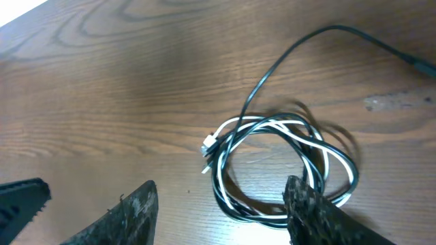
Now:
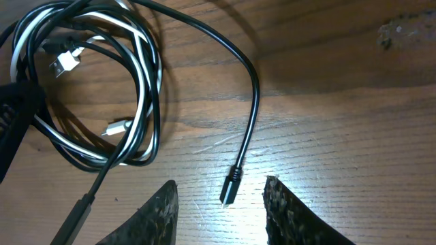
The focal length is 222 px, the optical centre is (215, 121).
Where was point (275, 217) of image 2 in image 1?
on the gripper
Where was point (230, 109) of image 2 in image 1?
[275, 137]
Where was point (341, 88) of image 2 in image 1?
[343, 130]
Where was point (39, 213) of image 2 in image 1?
hidden
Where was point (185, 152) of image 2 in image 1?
[242, 162]
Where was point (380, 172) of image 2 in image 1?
[369, 185]
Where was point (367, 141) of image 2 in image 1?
[360, 164]
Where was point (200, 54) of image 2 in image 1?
[260, 104]
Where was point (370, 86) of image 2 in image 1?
[361, 131]
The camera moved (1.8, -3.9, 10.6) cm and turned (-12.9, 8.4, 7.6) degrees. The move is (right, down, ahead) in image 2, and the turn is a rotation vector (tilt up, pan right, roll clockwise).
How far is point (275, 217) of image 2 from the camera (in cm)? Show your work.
Match in image 1: it moves with the camera, so can't triangulate
Estimated depth ~ 8.5 cm
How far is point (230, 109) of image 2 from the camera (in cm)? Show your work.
Match in image 1: (275, 137)
Lens distortion: small
Corrected for the turn = (275, 137) rotated by (12.9, -8.4, -7.6) degrees = (240, 81)
Shift in y = 81 - 109 = -28 px
Pixels from centre = 81 - 121 = -40 px
Depth = (focal length * move down - pixels from centre * move ahead) / shift = (222 * (-3.9) - (-40) * 10.6) / (-28) = (-865.8 - (-424)) / (-28) = -441.8 / (-28) = 15.8 cm
